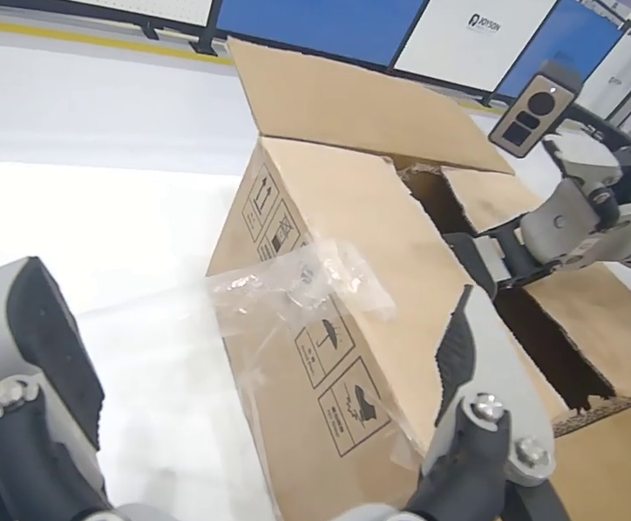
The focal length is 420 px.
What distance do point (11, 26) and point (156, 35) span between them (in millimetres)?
713

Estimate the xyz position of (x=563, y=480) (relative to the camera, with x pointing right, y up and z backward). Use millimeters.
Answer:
(112, -100, -197)

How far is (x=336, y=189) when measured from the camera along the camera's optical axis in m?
0.28

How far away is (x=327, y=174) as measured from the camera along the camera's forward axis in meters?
0.29

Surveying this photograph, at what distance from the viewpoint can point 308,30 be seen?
2.57m

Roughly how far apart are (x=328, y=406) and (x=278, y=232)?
4.34 inches

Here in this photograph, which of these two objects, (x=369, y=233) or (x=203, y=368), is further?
(x=203, y=368)

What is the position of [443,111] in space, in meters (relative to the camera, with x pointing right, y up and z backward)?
(0.136, 0.160, -0.470)

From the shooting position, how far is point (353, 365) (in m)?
0.21

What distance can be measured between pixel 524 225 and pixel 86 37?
7.313 feet

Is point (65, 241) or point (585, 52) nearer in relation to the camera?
point (65, 241)

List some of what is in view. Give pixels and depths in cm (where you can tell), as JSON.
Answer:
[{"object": "box", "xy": [315, 331], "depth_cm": 23.3}, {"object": "crumpled clear film", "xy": [298, 282]}]

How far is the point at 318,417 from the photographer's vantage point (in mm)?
235

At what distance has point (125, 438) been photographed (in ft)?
0.88

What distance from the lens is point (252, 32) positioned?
2.39 metres

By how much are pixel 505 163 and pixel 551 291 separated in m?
0.19

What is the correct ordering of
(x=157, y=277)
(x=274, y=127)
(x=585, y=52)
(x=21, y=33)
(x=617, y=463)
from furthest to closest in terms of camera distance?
1. (x=585, y=52)
2. (x=21, y=33)
3. (x=157, y=277)
4. (x=274, y=127)
5. (x=617, y=463)

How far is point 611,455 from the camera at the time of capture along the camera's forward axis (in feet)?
0.73
